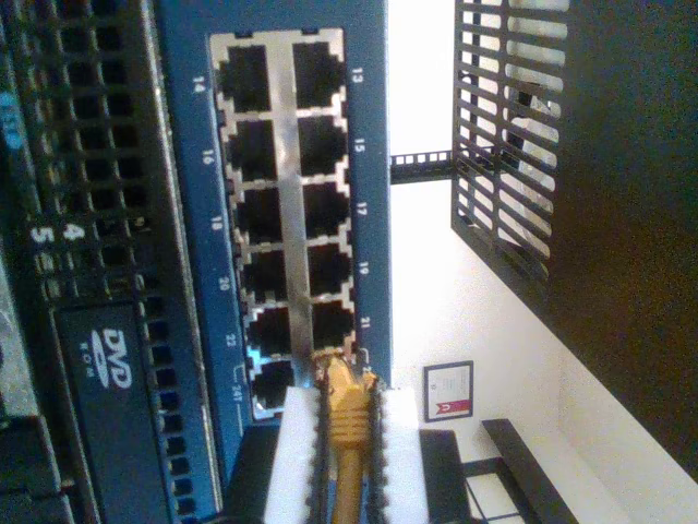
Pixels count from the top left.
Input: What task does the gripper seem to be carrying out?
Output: Plugging in or unplugging a network cable
Input: Are the camera and the surface at column 341, row 102 more than 5.7cm apart? (yes/no)
Output: Yes
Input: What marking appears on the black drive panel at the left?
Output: It has a DVD-ROM logo in light lettering.
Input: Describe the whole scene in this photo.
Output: The view looks turned on its side, with a white-padded gripper holding a yellow-orange network cable near a blue panel of numbered ports. Black computer equipment with perforated vents and a DVD drive stands to the left. To the right are a dark slatted structure, pale walls and a framed document.
